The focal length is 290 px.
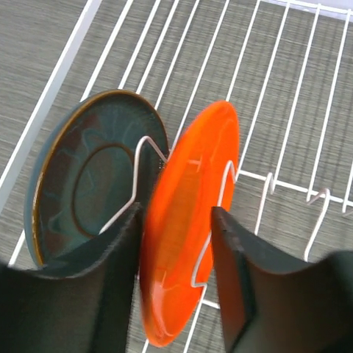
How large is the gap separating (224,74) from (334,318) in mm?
282

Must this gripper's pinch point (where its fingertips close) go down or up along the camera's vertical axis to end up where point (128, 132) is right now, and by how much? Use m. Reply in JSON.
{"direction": "up", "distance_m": 0.050}

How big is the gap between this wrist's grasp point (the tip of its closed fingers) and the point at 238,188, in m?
0.126

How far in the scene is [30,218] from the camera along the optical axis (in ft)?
0.465

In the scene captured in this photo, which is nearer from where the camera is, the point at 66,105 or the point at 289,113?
the point at 289,113

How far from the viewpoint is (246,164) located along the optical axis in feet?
0.874

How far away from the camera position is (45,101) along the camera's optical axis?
300 mm

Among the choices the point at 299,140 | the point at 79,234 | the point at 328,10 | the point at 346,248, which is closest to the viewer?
the point at 79,234

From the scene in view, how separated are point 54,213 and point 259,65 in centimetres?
24.0

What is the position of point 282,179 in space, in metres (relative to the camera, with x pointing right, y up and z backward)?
(0.096, -0.002, -0.259)

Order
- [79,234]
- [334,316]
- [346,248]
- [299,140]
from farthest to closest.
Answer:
[299,140]
[346,248]
[79,234]
[334,316]

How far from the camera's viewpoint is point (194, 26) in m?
0.308

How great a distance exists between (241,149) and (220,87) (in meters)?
0.069

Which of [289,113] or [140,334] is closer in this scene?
[140,334]

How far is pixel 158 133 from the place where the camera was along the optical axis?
22.5cm

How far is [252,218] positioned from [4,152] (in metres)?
0.251

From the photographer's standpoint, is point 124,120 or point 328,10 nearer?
point 124,120

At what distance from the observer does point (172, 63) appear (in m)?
0.299

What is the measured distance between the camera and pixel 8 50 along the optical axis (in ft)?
1.063

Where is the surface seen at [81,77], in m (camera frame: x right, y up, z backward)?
(-0.100, 0.104, -0.306)

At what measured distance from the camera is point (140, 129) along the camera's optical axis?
211 mm

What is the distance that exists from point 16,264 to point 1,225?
0.040 m

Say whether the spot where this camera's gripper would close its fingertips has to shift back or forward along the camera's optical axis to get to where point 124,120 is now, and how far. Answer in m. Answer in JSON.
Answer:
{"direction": "forward", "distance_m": 0.048}

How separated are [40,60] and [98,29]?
0.238ft

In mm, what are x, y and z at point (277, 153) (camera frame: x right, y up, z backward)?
(94, 22, -266)

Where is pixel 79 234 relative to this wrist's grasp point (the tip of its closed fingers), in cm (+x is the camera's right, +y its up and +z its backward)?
(-6.2, -1.7, -3.2)

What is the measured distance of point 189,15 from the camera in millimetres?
312
